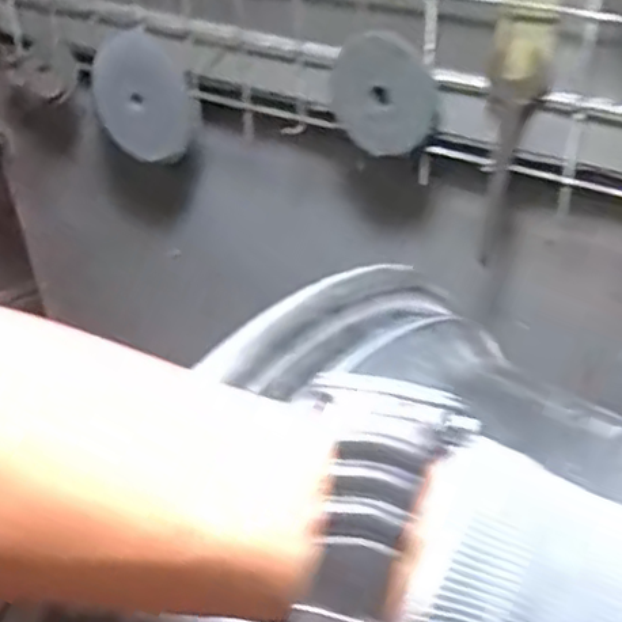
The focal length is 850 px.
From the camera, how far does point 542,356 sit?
72.5cm

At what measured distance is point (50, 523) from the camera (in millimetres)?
195

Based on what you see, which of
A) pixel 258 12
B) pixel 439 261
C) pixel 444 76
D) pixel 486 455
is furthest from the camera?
pixel 439 261

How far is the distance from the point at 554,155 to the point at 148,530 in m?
0.46

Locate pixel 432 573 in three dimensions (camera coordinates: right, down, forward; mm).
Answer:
(28, 61, 193)

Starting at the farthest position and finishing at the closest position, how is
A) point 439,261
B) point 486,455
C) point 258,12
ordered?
point 439,261 > point 258,12 > point 486,455

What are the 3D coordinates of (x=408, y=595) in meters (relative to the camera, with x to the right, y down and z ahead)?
(0.022, 0.065, 0.193)

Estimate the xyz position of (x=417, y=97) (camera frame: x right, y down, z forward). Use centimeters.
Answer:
(7.6, -15.1, 61.0)

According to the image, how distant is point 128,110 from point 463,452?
614 millimetres

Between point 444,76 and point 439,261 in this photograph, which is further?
point 439,261

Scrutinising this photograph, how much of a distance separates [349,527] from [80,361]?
8.0 centimetres

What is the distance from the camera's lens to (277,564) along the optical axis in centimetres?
19.5

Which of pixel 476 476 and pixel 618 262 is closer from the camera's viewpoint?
pixel 476 476

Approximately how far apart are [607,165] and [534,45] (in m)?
0.09

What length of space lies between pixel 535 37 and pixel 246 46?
24.0 cm

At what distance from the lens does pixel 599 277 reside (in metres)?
0.67

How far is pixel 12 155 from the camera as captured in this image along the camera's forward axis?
94.0 cm

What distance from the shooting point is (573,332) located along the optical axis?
705mm

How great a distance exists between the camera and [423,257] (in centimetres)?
75.3

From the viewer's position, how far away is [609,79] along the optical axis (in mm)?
544

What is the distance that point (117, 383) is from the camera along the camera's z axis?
21.7cm

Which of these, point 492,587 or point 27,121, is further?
point 27,121

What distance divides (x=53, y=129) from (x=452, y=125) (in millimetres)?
497
